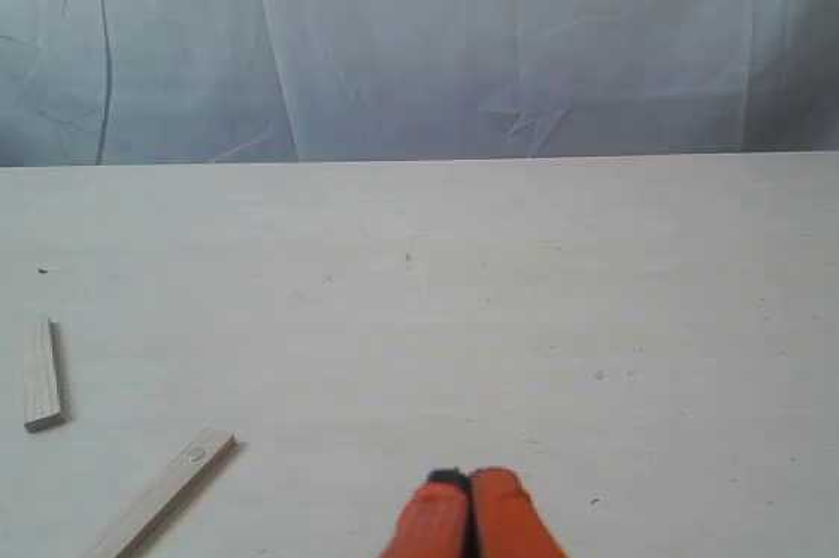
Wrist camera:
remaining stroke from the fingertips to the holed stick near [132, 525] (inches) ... 7.3
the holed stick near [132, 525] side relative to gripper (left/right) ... left
